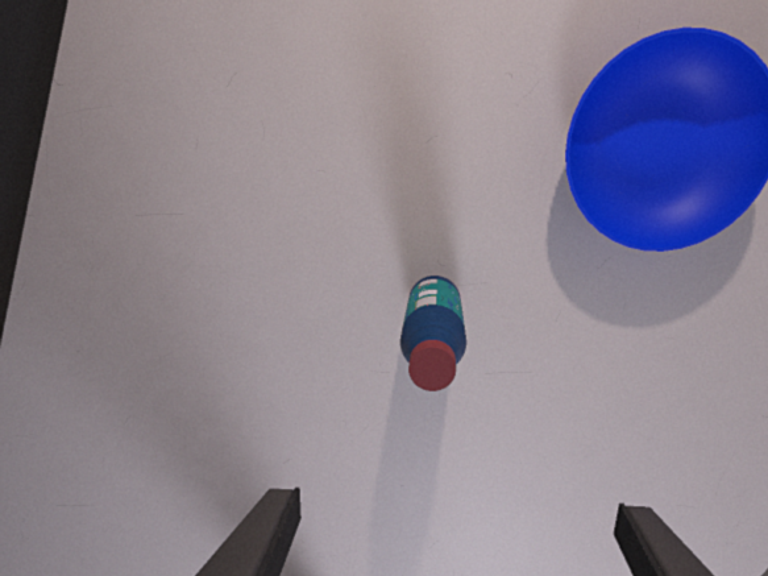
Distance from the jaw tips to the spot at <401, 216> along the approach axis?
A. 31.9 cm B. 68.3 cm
A
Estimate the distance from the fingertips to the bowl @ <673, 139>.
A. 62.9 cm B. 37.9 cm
B
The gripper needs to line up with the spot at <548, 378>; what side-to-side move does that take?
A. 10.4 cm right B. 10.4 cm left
A
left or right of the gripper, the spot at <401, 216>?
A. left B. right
A
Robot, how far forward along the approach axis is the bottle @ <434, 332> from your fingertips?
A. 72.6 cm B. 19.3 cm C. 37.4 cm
B
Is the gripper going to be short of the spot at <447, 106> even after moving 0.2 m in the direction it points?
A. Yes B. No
A
